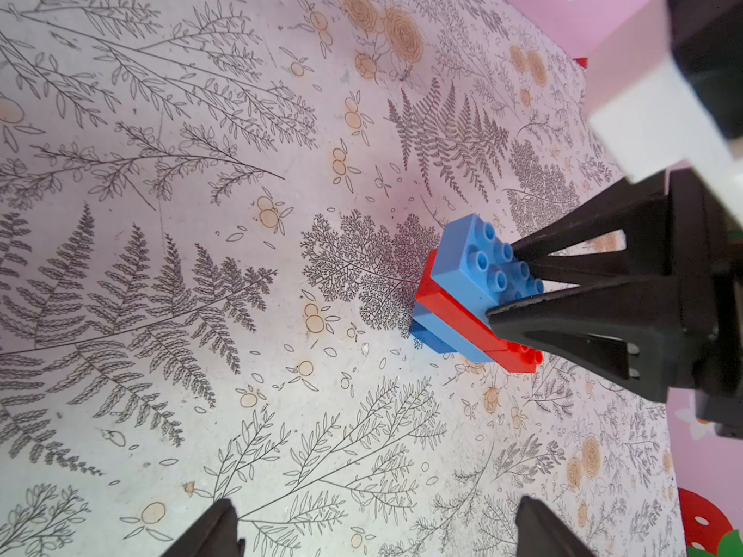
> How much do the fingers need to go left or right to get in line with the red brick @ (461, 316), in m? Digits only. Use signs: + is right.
0.041
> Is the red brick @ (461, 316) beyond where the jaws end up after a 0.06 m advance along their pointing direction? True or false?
True
